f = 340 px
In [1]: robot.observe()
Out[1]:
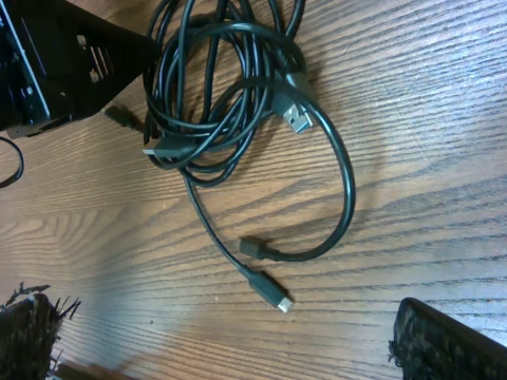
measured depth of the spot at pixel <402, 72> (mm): 168
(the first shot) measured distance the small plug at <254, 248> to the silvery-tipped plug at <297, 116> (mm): 91
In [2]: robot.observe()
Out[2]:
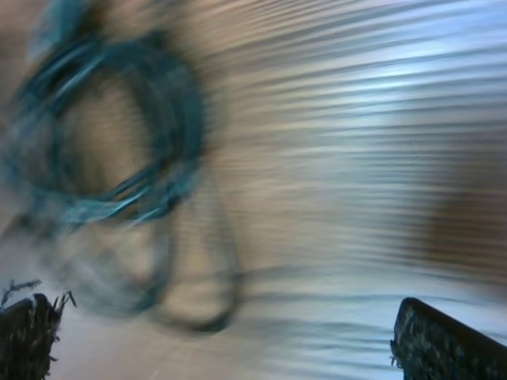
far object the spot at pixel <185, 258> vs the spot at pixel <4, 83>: spot at pixel <4, 83>
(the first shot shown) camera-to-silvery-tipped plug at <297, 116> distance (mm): 191
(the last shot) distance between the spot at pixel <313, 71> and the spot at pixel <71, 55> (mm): 140
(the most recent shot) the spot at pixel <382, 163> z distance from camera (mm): 122
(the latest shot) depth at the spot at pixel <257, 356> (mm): 159
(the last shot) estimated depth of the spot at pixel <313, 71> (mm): 127
